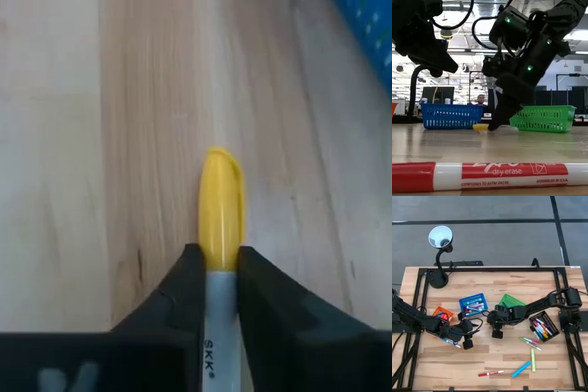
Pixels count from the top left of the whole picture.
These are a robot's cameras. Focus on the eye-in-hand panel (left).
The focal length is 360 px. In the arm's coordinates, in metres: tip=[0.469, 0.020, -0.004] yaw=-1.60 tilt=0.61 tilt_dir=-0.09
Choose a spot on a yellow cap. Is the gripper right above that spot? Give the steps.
Yellow cap: at (220, 207)
Where the gripper would land: (220, 259)
Gap right in the picture ≈ 0.000 m
Gap up in the picture ≈ 0.015 m
Picture right, in the arm's axes = (cos(yaw), sin(yaw)) = (cos(-1.60), sin(-1.60)) = (-0.029, -1.000)
Picture up, in the arm's axes = (-sin(yaw), cos(yaw)) = (1.000, -0.029)
Move = gap right * picture right + gap up * picture up = 0.000 * (-0.029, -1.000) + 0.015 * (1.000, -0.029) = (0.015, 0.000) m
New position = tip + move = (0.469, 0.020) + (0.015, 0.000) = (0.484, 0.020) m
Distance to move = sqrt(0.015^2 + 0.000^2) = 0.015 m
Lined up (within 0.02 m)? 0.015 < 0.02, so yes
